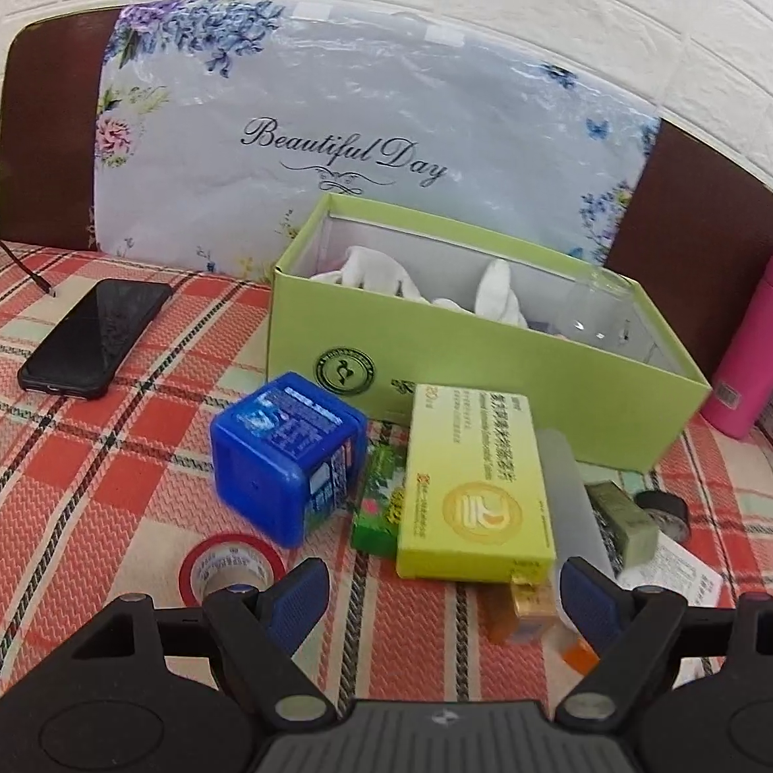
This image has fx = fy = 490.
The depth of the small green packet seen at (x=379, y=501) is 23.4 centimetres.
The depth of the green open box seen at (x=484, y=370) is 27.6 centimetres.
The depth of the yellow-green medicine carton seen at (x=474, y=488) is 22.3 centimetres.
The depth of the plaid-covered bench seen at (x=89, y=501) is 19.8 centimetres.
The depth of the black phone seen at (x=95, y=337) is 26.9 centimetres.
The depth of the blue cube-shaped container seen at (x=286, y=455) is 19.3 centimetres.
